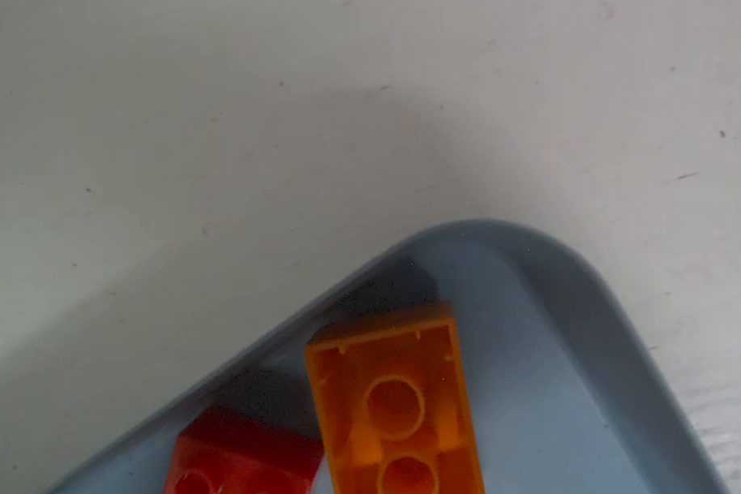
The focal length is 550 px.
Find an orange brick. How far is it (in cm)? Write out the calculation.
Pixel: (384, 366)
Endpoints: (326, 454), (472, 427)
Apparent size = √((472 − 326)² + (454 − 427)²) = 148 px
True size ≈ 3.1 cm
Depth = focal length × true size ÷ apparent size = 550 × 3.1 ÷ 148 = 11.5 cm
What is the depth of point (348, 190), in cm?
13.2
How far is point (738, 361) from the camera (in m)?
0.133
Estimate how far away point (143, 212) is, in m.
0.135
